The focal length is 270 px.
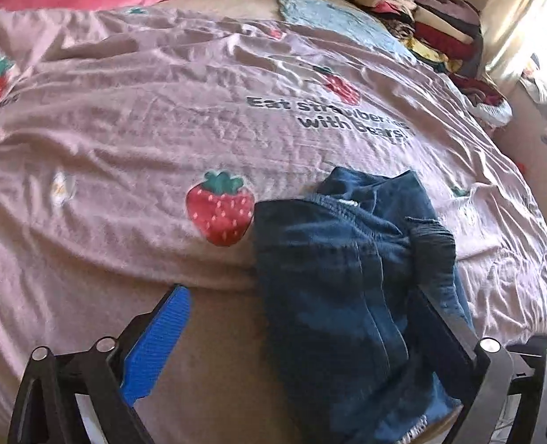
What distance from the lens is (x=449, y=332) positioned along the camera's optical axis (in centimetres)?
7.2

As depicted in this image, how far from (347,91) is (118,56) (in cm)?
35.2

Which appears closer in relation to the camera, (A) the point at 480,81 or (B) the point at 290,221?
(B) the point at 290,221

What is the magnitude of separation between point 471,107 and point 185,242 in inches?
64.25

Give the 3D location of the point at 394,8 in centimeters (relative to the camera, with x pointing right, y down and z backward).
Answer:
(69.1, -128.7, -113.4)

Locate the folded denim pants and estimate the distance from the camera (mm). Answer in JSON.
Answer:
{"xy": [346, 297], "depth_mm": 153}

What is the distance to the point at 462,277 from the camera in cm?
23.0

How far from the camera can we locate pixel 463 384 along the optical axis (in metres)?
0.057

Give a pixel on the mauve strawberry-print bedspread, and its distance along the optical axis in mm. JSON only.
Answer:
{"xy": [124, 133], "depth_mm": 228}

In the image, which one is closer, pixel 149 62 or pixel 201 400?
pixel 201 400

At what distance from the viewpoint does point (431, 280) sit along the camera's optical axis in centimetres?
15.4

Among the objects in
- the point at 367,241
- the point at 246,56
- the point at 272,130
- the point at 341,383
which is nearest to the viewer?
the point at 341,383

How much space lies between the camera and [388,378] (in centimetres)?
13.3

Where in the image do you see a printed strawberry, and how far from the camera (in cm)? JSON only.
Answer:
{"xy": [220, 208], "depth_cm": 21.4}

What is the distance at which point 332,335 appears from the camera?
143 mm

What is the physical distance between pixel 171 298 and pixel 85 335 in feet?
0.339

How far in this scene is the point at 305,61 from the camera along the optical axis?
39.6cm

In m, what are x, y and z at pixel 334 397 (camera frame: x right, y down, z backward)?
(0.032, 0.099, -0.127)

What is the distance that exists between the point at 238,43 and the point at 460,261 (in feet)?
1.476

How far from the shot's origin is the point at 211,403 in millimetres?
144
